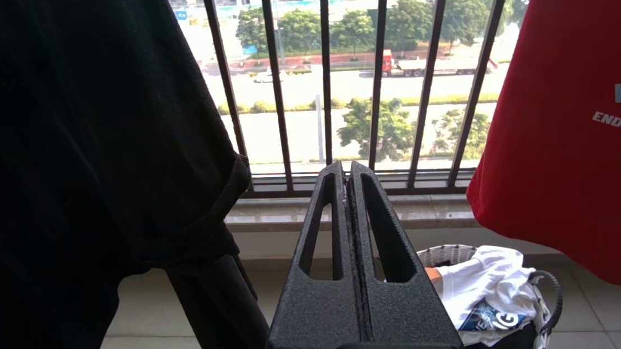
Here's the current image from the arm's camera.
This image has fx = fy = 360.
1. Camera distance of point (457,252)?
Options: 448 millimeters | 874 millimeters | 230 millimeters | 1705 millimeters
874 millimeters
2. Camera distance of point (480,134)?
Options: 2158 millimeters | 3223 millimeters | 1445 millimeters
1445 millimeters
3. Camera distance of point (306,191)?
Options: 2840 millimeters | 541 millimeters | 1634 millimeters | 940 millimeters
1634 millimeters
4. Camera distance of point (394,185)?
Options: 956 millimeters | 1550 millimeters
1550 millimeters
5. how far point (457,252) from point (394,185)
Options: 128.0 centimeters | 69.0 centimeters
69.0 centimeters
